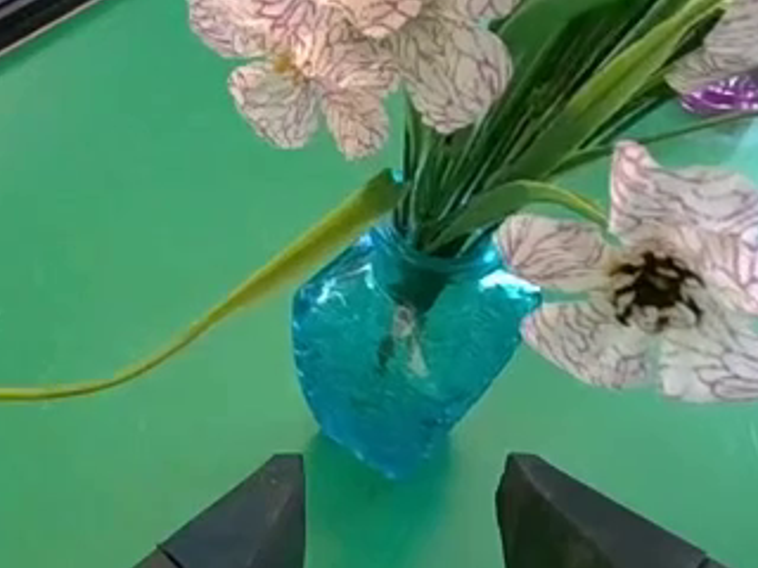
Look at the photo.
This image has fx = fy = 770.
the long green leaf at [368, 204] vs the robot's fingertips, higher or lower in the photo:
higher
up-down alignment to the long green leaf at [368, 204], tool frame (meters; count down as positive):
-0.032
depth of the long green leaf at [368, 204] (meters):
0.155
